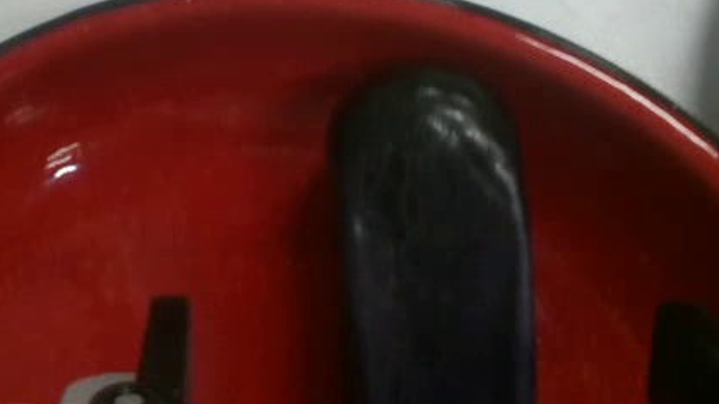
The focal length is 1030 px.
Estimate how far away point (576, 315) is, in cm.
23.2
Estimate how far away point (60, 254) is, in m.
0.248
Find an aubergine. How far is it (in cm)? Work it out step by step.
Pixel: (435, 279)
Edges: (344, 286), (530, 273)
Size in pixels = sqrt((530 - 344)^2 + (286 - 273)^2) = 186 px
Physical size: about 3.6 cm
Depth = focal length * physical size / size in pixels = 1030 * 3.6 / 186 = 19.9 cm
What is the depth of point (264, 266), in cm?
24.3
